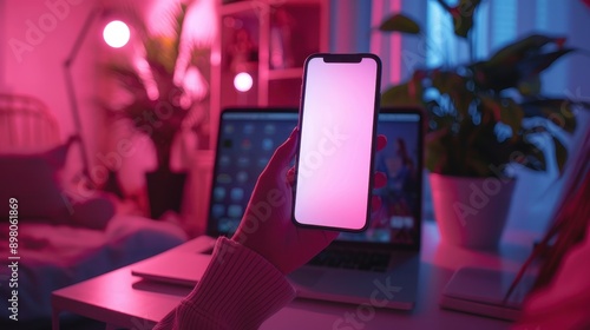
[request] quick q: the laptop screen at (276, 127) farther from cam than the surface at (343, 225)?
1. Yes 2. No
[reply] 1.
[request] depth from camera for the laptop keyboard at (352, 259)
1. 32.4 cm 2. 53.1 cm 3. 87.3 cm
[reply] 3.
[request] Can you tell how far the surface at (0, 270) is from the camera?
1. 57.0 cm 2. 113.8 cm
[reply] 2.
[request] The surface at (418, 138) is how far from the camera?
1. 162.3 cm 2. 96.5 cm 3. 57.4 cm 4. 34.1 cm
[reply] 2.
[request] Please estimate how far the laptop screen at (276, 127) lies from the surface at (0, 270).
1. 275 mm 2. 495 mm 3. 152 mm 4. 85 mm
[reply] 2.
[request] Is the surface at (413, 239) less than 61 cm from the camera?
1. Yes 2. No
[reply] 2.
